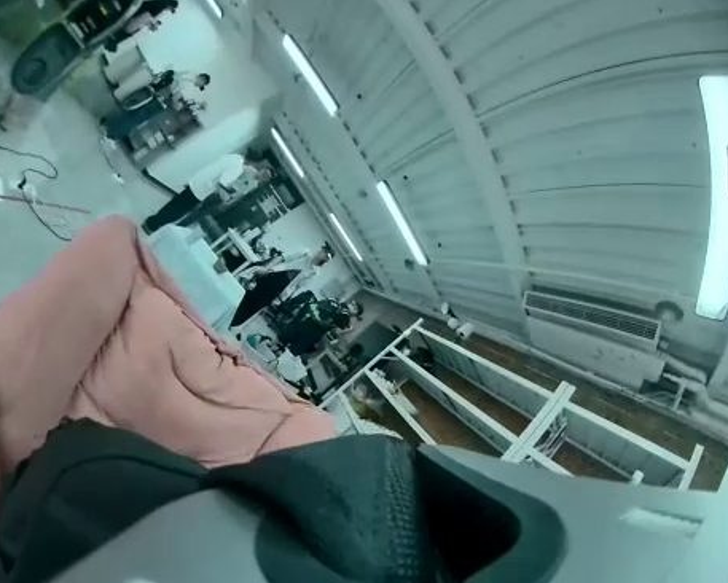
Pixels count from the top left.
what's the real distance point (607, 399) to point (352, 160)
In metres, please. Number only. 4.493
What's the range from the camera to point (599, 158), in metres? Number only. 1.048
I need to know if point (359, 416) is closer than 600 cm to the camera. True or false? true
